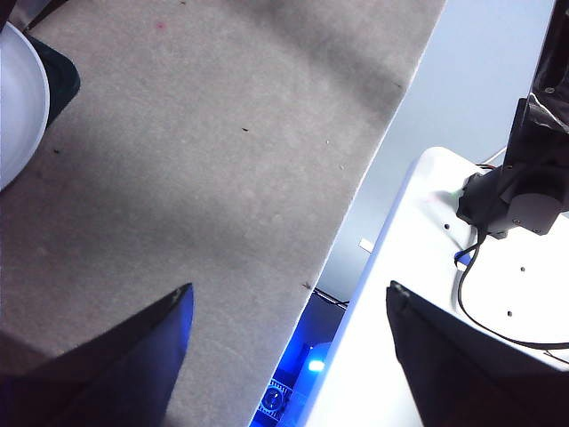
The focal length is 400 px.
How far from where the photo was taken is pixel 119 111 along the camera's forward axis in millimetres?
373

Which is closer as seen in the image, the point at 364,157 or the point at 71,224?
the point at 71,224

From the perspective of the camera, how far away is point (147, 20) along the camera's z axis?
0.40 m

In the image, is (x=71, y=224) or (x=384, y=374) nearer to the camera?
(x=384, y=374)

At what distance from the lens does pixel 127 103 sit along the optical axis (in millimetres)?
377

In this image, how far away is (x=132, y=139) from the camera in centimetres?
36.8

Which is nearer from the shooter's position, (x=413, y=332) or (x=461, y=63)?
(x=413, y=332)

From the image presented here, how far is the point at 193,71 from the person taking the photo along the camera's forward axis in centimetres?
40.1

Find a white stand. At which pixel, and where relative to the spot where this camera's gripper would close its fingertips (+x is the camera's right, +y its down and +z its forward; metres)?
(461, 293), offset (0.167, 0.051, 0.265)

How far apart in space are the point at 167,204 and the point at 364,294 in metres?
0.20

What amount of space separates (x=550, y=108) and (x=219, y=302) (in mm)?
297

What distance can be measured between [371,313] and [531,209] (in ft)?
0.53

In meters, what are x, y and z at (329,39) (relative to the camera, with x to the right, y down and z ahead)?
(0.042, -0.193, 0.449)

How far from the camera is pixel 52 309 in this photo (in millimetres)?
319

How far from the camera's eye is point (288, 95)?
420 millimetres

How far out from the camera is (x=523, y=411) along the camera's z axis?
54 millimetres

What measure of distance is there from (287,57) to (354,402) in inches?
15.63

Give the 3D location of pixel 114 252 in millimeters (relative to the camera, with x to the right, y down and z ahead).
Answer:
(-148, 32, 339)
